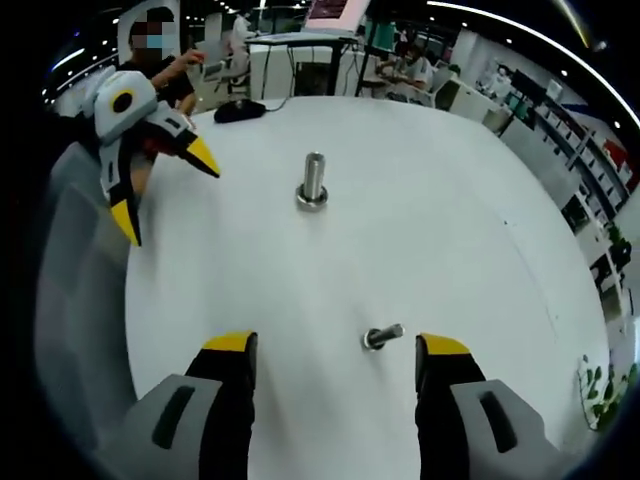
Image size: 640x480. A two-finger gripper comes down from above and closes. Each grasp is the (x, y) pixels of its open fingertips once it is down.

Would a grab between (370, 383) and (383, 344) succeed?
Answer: No

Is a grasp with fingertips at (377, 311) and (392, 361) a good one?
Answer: Yes

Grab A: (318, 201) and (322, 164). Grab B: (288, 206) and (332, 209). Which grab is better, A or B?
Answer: A

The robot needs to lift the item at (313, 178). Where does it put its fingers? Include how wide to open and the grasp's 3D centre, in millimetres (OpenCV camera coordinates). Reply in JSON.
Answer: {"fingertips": [[294, 180], [333, 182]], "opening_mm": 41, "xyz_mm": [-14, -65, 213]}

